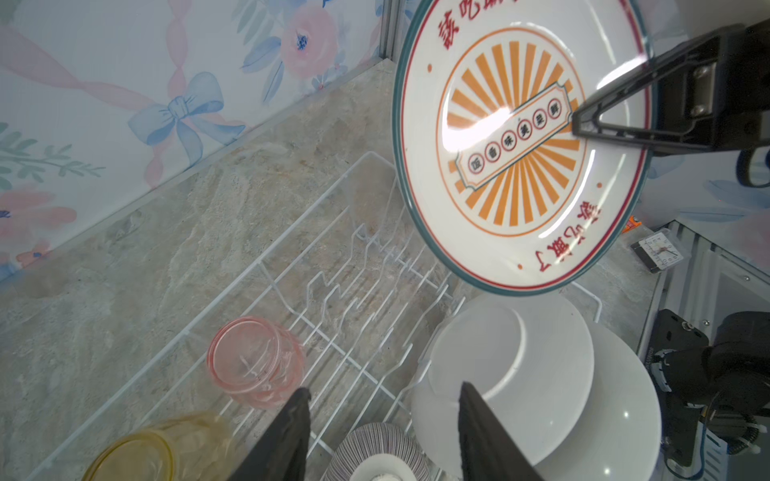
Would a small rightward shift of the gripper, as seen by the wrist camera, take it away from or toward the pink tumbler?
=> Away from.
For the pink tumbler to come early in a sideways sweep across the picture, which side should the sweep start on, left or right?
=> Left.
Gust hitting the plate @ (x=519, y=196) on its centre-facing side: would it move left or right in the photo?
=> Right.
